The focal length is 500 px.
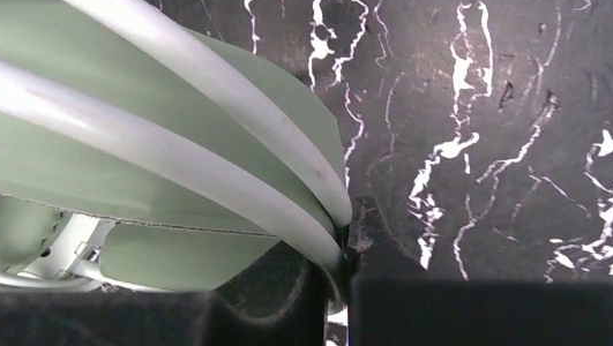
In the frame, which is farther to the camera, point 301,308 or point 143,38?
point 143,38

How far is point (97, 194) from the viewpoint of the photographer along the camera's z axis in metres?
0.10

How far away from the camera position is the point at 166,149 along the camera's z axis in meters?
0.09

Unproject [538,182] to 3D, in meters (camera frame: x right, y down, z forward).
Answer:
(0.121, 0.005, 0.248)

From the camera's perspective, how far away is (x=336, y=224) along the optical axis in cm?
11.8

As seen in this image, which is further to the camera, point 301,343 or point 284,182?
point 284,182

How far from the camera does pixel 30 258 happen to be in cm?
21.0

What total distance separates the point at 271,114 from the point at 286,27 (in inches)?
5.07

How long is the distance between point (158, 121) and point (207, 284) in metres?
0.09

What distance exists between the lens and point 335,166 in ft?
0.40

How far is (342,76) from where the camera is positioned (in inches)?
9.04

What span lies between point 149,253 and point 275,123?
0.11 metres

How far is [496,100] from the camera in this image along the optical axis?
0.23 metres

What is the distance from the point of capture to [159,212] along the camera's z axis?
0.327 feet

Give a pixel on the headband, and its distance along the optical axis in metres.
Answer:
(53, 97), 0.091 metres

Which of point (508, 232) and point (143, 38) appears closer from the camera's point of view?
point (143, 38)

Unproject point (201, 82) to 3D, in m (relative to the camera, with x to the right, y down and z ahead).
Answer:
(-0.020, -0.018, 0.100)
